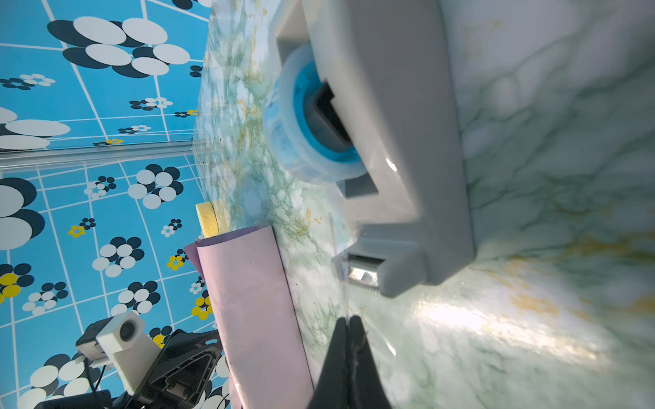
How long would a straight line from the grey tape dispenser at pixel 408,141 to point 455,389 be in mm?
Just about 126 mm.
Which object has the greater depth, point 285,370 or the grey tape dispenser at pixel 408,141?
Point 285,370 sits farther back.
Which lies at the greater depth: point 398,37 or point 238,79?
Point 238,79.
